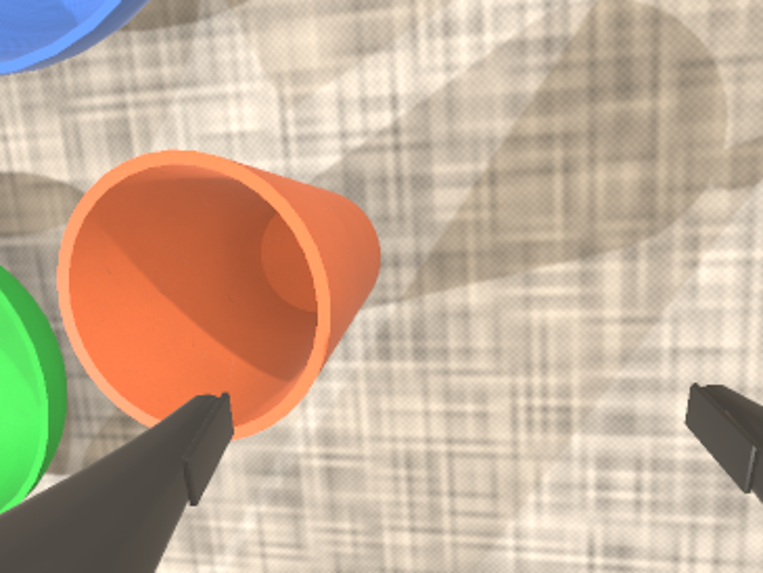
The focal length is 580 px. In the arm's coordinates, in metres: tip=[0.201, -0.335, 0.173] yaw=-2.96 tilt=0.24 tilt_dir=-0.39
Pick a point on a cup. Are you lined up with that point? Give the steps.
Cup: pixel (210, 285)
Where the gripper would land: (489, 309)
Error right in the picture ≈ -0.085 m
Error up in the picture ≈ 0.014 m
Picture right, in the arm's axes = (cos(yaw), sin(yaw)) = (cos(-2.96), sin(-2.96)) = (-0.984, -0.181)
Picture up, in the arm's axes = (-sin(yaw), cos(yaw)) = (0.181, -0.984)
Move = error right × picture right + error up × picture up = -0.085 × (-0.984, -0.181) + 0.014 × (0.181, -0.984) = (0.086, 0.002) m
Target = tip + move = (0.201, -0.335) + (0.086, 0.002) = (0.287, -0.333) m
Length of the move = √(0.086² + 0.002²) = 0.086 m
Lined up (within 0.02 m)? 0.086 ≥ 0.02, so no
